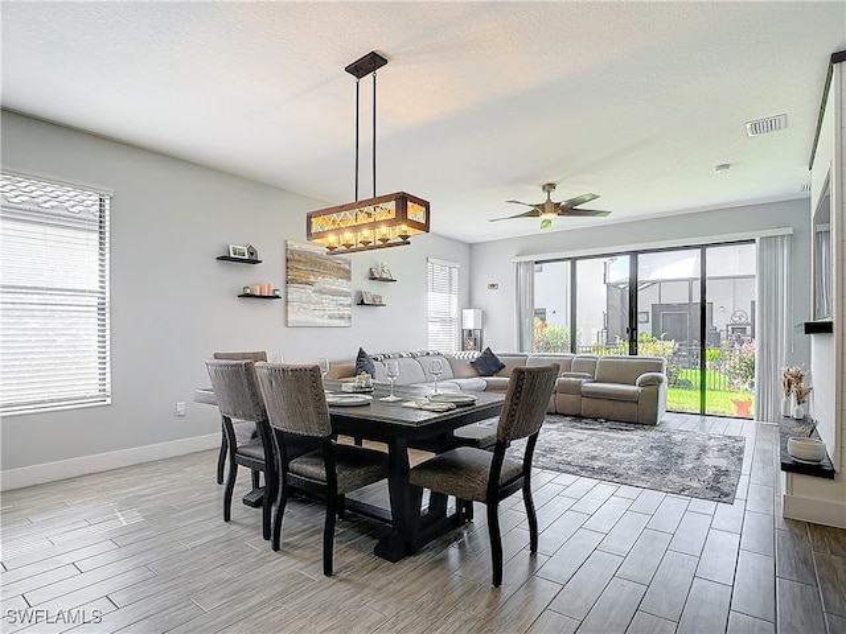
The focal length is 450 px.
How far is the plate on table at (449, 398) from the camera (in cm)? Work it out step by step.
Endpoints: (428, 398), (476, 400)
Actual size ~ 28.4 cm
Apparent size = sqrt((476 - 428)**2 + (400 - 398)**2) = 48 px
Distance from the camera = focal length * actual size / apparent size = 450 * 28.4 / 48 = 266.2 cm
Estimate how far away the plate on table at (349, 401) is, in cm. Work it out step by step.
Endpoints: (325, 399), (371, 401)
Actual size ~ 27.7 cm
Apparent size = sqrt((371 - 325)**2 + (401 - 399)**2) = 46 px
Distance from the camera = focal length * actual size / apparent size = 450 * 27.7 / 46 = 271.0 cm
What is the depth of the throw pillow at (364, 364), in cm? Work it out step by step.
Endpoints: (362, 347), (362, 374)
Actual size ~ 35.0 cm
Apparent size = 374 - 347 = 27 px
Distance from the camera = focal length * actual size / apparent size = 450 * 35.0 / 27 = 583.3 cm
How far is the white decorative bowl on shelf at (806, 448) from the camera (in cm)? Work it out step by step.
Endpoints: (787, 448), (826, 451)
Actual size ~ 24.8 cm
Apparent size = sqrt((826 - 787)**2 + (451 - 448)**2) = 39 px
Distance from the camera = focal length * actual size / apparent size = 450 * 24.8 / 39 = 286.2 cm
